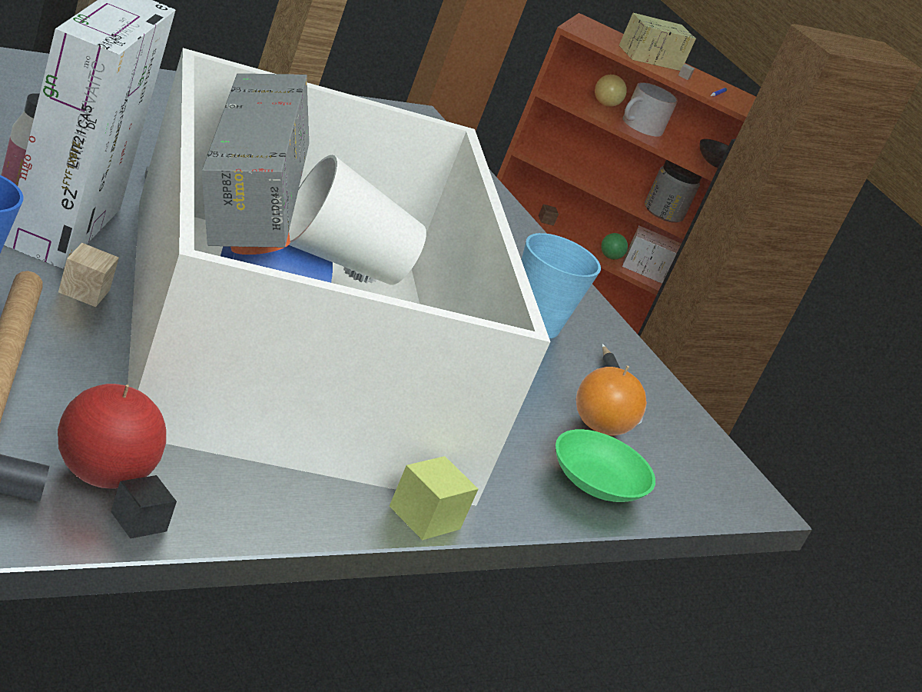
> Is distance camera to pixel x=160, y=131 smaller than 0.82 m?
no
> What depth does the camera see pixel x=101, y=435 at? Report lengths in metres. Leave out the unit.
1.11
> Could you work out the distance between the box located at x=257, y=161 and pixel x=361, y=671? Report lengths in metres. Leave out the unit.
1.28
